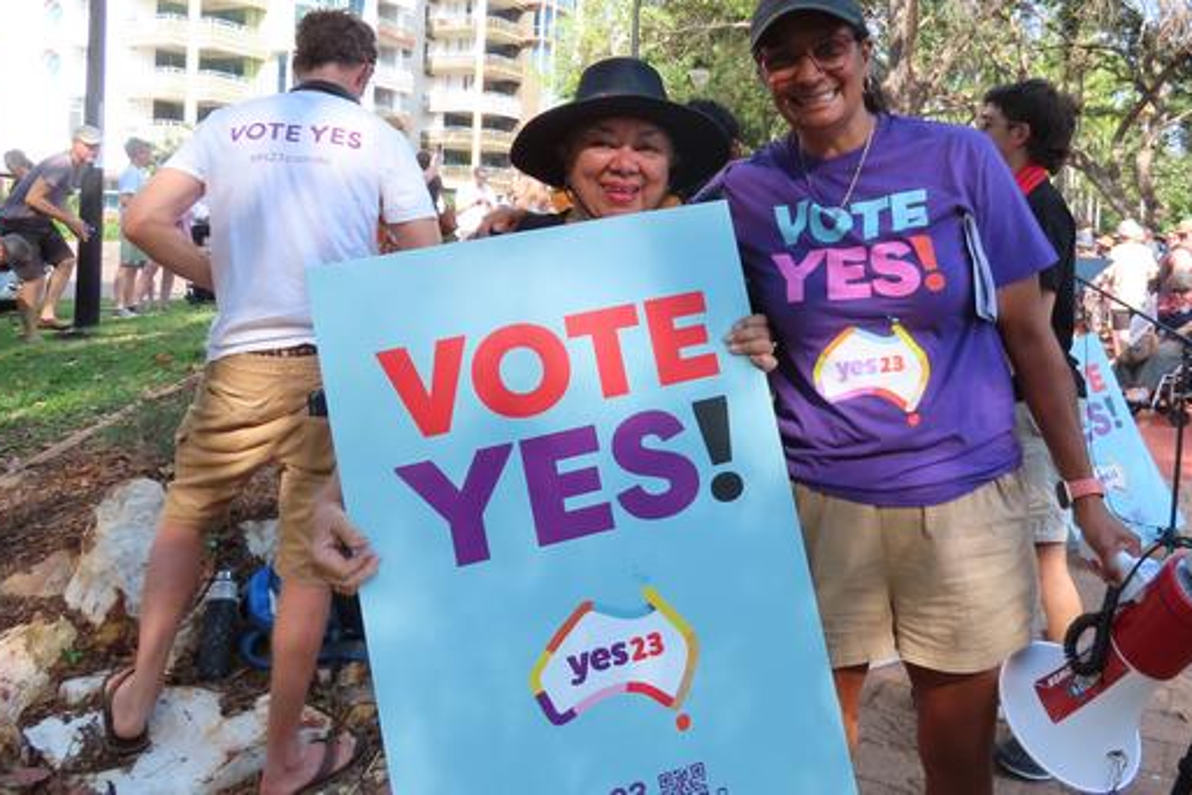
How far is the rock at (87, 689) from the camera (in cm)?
319.5
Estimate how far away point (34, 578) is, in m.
3.617
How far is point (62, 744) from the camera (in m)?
3.002
